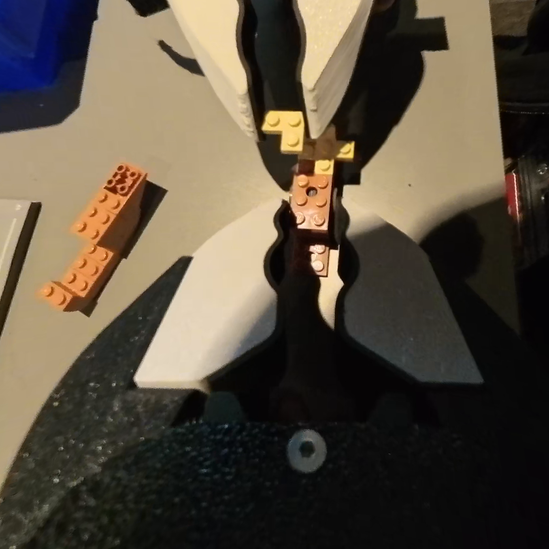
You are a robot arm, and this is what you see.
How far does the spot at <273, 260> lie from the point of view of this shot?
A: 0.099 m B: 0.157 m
A
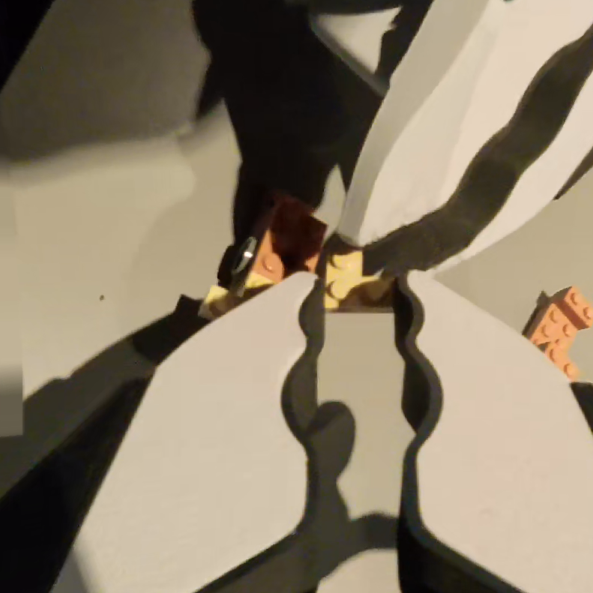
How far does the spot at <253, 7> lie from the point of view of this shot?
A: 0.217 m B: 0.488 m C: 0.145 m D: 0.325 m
A
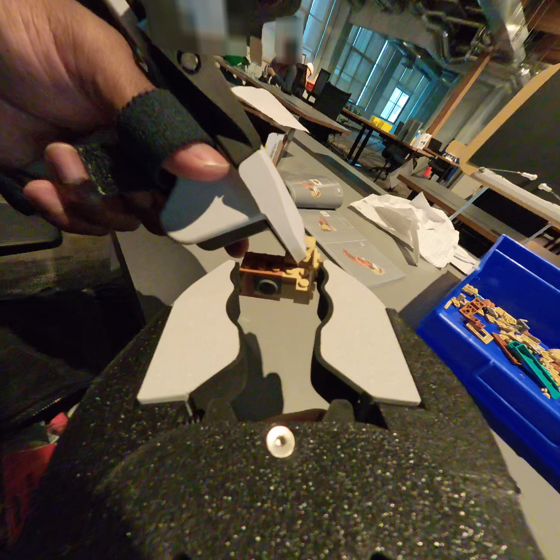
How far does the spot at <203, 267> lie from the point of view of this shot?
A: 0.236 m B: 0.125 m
A
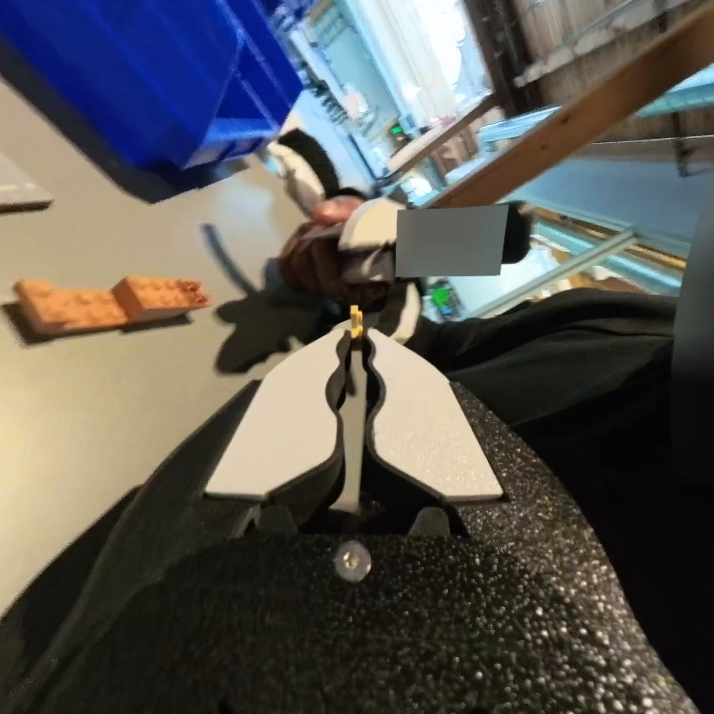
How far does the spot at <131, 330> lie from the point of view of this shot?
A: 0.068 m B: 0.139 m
B
